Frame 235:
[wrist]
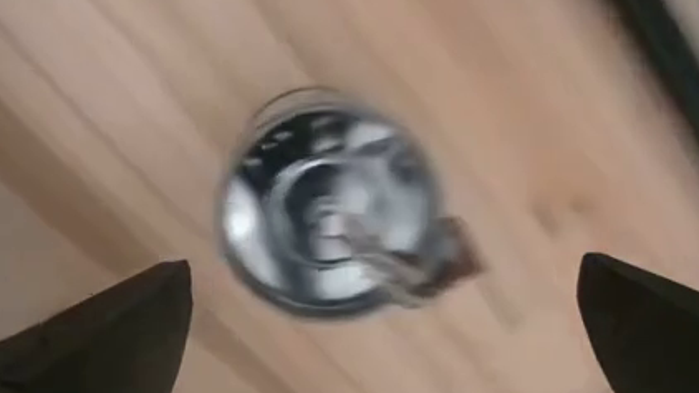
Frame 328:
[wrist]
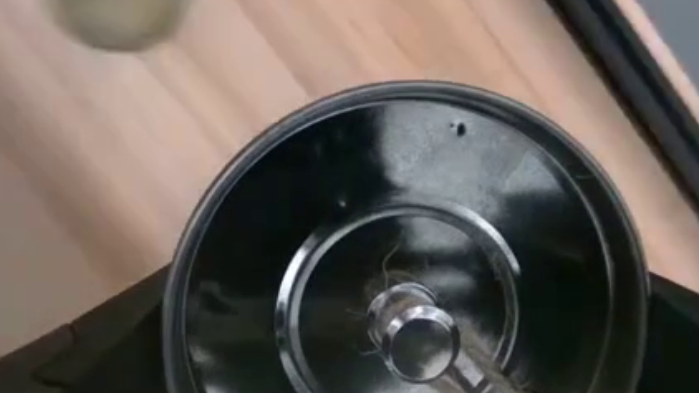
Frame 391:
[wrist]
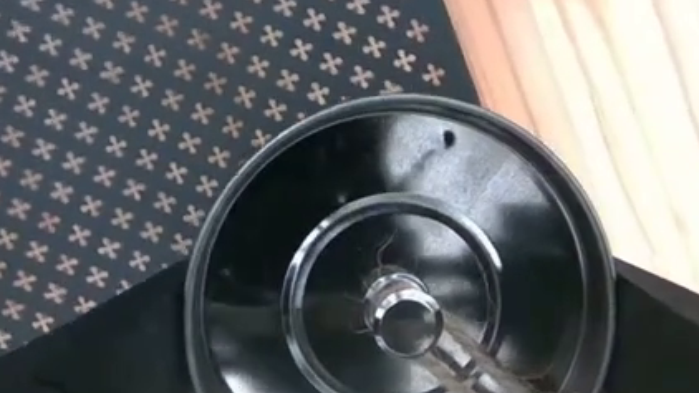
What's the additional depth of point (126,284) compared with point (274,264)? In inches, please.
3.7 inches
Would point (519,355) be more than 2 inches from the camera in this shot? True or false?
true
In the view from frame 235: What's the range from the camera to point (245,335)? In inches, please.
11.0 inches
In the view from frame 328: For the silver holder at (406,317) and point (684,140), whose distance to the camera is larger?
point (684,140)
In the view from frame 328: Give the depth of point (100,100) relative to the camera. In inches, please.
11.0 inches
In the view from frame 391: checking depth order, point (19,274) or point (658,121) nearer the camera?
point (19,274)
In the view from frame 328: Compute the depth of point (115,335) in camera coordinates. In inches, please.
2.8 inches
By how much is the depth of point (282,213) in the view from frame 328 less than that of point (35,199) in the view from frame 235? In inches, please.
6.3 inches
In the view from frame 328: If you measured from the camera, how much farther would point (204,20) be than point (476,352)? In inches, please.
7.4 inches
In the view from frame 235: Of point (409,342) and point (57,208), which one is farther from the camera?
point (409,342)
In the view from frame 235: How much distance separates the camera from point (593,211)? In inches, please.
11.2 inches
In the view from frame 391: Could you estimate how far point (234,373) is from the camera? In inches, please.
3.7 inches
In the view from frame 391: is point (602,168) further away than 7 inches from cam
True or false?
true
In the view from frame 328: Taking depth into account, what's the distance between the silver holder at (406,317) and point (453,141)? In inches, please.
1.2 inches
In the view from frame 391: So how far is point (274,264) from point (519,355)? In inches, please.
1.8 inches
